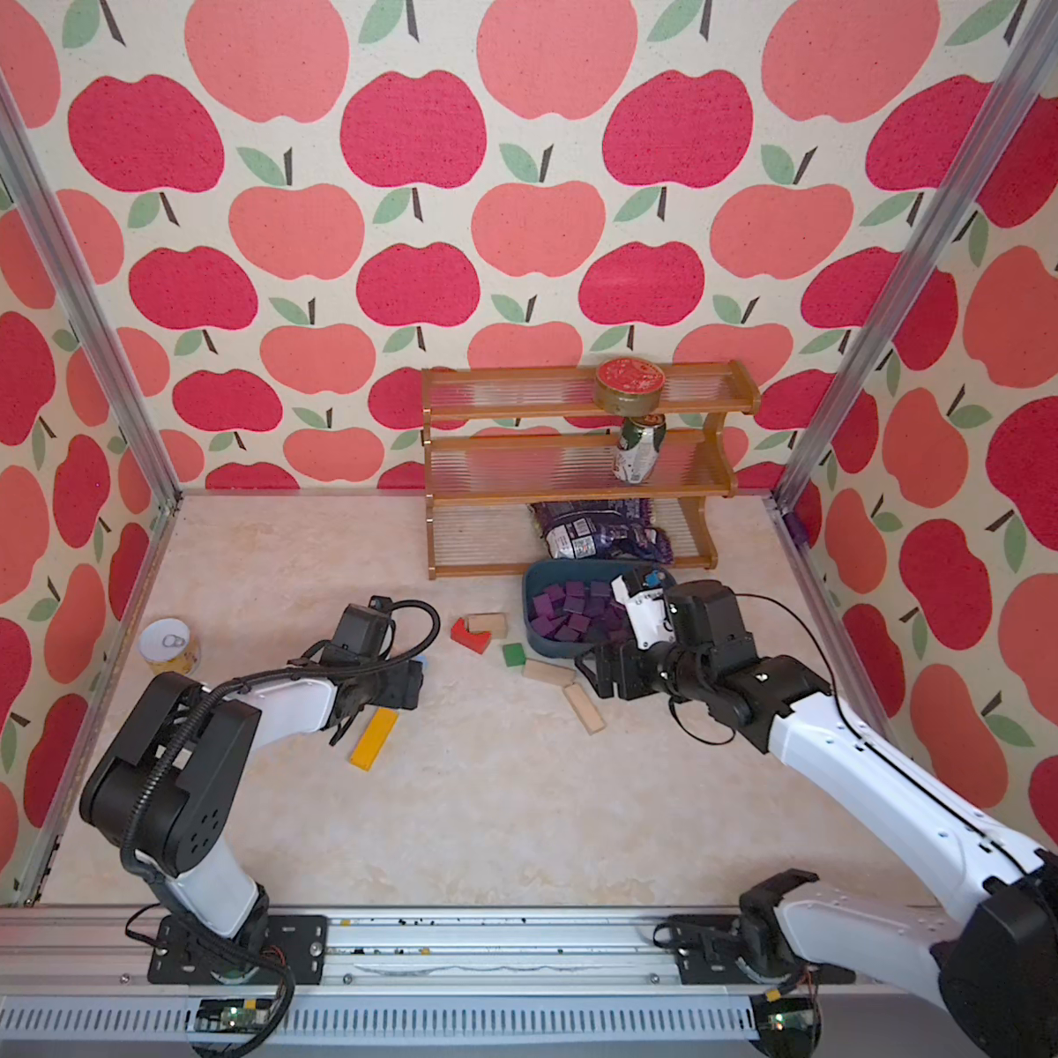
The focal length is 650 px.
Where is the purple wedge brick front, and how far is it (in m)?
(543, 608), 1.040 m
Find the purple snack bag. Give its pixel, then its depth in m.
(575, 528), 1.083 m
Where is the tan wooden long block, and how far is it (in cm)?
(584, 707), 94.8 cm
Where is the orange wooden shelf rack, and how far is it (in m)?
(524, 464), 1.218 m
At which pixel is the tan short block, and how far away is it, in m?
(497, 623), 1.028 m
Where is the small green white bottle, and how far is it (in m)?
(636, 458), 0.984 m
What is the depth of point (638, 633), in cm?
73.9
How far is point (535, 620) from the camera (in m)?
0.99
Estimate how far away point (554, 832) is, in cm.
84.8
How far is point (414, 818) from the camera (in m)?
0.86
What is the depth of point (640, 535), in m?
1.07
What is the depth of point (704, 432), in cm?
110.1
